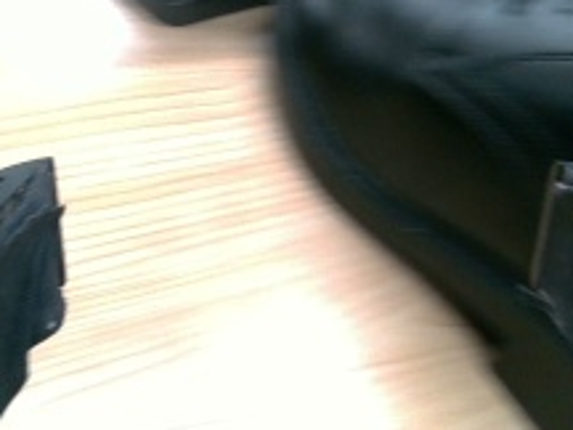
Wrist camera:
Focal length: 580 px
Pixel (107,41) and pixel (303,404): which one is nearer to the camera? Reply in plain English. The nearer to the camera, of pixel (107,41) and pixel (303,404), is pixel (303,404).
Is the separation between pixel (454,120) and the camera under 4.7 inches? no
Give me the direct distance from pixel (478,155) to pixel (513,370). Give it in inches. Reply in plain English. Measured point to point, pixel (478,155) and pixel (513,370) are 2.6 inches apart.
Tell me if pixel (513,370) is nearer to the camera than 10 inches. yes
What distance is pixel (478,155) from the camera at? Give it in inches. Reply in plain English. The range from the camera to pixel (478,155) is 7.1 inches.
Pixel (107,41) to pixel (303,404), how far? Give it in inches. Reply in plain English. As the crow flies, pixel (107,41) to pixel (303,404) is 7.2 inches.
What is the distance between the camera and pixel (107,30)? Give it in inches. Reply in plain English. From where the picture was taken, pixel (107,30) is about 10.2 inches away.
